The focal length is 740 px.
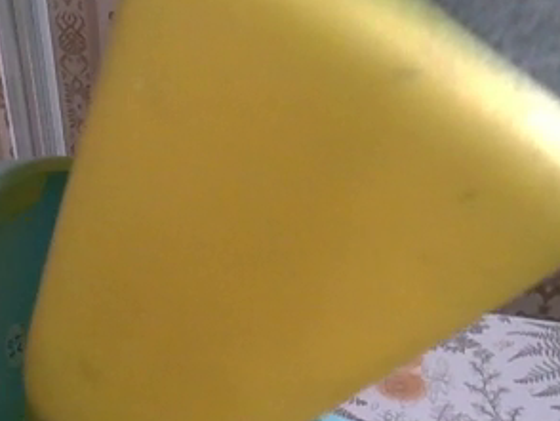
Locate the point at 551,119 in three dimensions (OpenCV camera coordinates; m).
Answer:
(0.013, -0.004, 0.039)

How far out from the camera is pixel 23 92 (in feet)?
2.529

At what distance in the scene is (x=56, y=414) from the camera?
0.050 meters

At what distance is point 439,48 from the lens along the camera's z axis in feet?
0.129

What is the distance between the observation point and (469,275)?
0.041 metres

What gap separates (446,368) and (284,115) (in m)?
0.602

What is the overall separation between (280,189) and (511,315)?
2.486 ft

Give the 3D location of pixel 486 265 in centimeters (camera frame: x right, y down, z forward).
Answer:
(1.1, 0.3, 4.1)

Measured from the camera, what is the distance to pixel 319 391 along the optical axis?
4.5 centimetres

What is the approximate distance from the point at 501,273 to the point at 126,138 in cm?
2.2

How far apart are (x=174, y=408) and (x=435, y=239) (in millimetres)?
20

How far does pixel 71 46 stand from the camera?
768 mm

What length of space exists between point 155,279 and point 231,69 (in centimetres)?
1.3

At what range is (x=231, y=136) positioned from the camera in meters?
0.041

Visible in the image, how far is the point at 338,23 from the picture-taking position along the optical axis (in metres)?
0.039

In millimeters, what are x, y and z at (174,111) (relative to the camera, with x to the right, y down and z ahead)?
(-6, -5, 42)

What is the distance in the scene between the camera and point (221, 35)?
40mm
